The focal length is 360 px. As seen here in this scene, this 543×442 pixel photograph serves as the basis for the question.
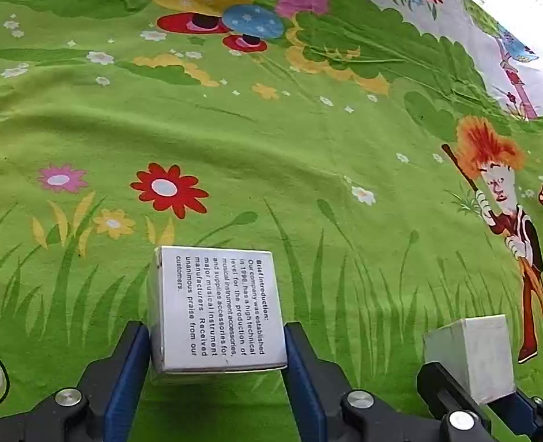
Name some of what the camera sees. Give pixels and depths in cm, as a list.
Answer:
- plain white box (472, 358): 14.1 cm
- green cartoon tablecloth (161, 115): 20.6 cm
- white printed box (217, 308): 10.3 cm

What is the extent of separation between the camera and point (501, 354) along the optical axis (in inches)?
5.85

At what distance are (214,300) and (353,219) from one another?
0.444 feet

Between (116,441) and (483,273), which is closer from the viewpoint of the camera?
(116,441)

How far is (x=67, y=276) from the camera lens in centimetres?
13.7

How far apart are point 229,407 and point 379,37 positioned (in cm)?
36.3

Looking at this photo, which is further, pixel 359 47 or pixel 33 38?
pixel 359 47

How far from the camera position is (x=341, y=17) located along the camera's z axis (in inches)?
12.62

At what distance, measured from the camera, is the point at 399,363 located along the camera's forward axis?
0.180 m

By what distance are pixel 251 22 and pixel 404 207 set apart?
207mm

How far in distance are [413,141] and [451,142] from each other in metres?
0.060

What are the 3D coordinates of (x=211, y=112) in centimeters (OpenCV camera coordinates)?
(-3.7, -7.1, 22.4)

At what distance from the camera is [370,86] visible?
31.2 cm

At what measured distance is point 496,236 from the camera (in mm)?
287

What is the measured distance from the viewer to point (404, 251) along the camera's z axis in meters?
0.222

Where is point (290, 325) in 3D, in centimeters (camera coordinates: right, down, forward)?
(0.7, 3.4, 11.3)

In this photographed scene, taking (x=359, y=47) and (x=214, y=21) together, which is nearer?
(x=214, y=21)

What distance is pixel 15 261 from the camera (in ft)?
0.423
